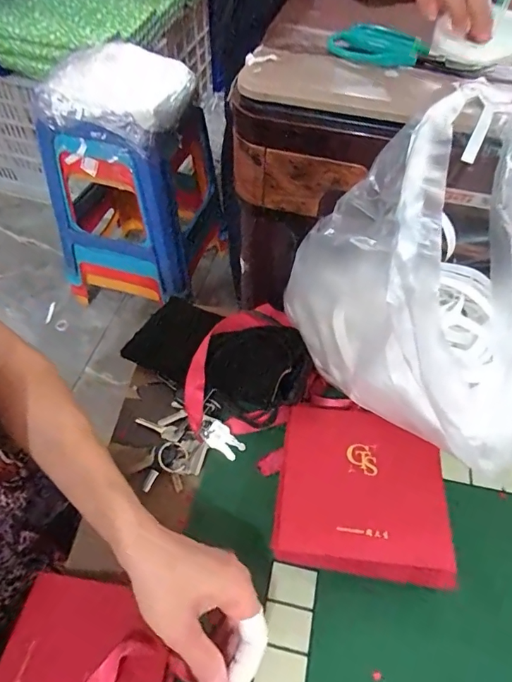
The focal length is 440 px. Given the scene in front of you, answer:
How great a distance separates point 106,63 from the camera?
0.84 metres

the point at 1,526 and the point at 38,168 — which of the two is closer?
the point at 1,526

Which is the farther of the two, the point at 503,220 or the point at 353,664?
the point at 353,664

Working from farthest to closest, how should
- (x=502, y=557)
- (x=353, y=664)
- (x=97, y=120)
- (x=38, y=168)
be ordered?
(x=38, y=168), (x=97, y=120), (x=502, y=557), (x=353, y=664)

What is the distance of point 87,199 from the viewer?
1.36 m

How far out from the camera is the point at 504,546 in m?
0.40

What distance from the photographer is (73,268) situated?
3.539 feet

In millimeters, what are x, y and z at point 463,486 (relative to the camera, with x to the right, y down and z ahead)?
(207, 145, 436)

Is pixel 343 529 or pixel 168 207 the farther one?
pixel 168 207

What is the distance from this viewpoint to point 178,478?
17.22 inches

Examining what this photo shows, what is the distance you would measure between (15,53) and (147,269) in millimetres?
662

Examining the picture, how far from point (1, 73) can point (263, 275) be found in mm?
1076

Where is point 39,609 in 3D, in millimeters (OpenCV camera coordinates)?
(-179, 222, 361)

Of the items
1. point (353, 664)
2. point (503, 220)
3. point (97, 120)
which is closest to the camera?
point (503, 220)

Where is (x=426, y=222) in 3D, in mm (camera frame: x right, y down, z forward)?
(96, -66, 246)

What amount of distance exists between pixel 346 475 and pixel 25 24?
132.7 cm

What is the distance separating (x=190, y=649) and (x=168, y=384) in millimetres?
262

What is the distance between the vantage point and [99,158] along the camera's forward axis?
87.1 cm

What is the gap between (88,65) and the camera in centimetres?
83.5

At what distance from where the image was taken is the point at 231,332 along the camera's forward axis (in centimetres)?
48.9

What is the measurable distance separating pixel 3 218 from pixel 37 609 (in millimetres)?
1400

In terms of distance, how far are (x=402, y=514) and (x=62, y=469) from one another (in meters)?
0.28

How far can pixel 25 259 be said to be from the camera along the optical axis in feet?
4.23
